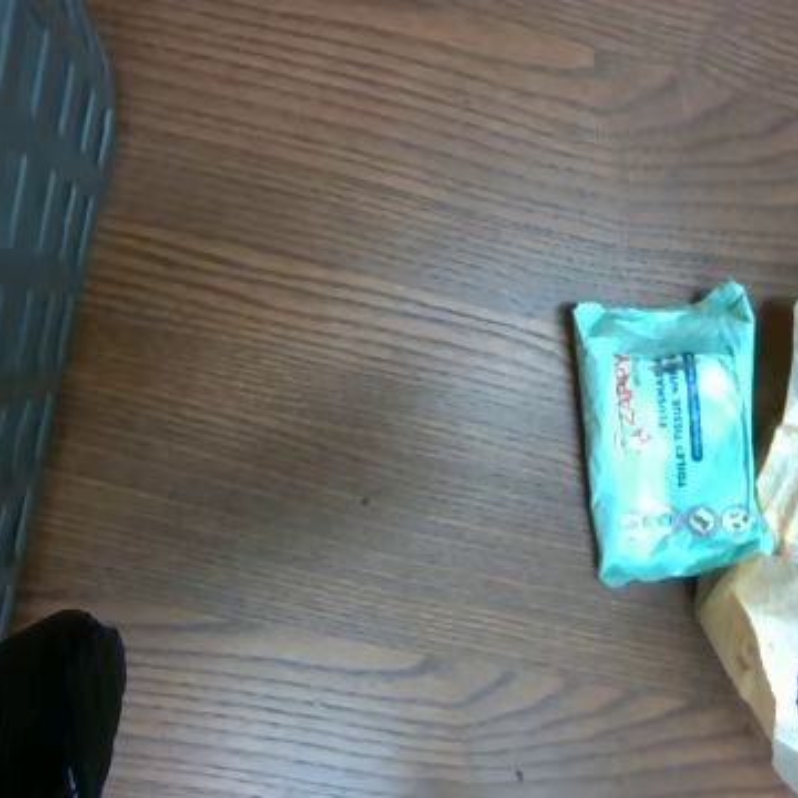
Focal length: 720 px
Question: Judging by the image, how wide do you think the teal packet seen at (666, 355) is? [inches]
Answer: About 2.7 in

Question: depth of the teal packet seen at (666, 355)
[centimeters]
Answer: About 30.6 cm

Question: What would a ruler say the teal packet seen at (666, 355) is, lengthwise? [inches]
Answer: About 4.7 in

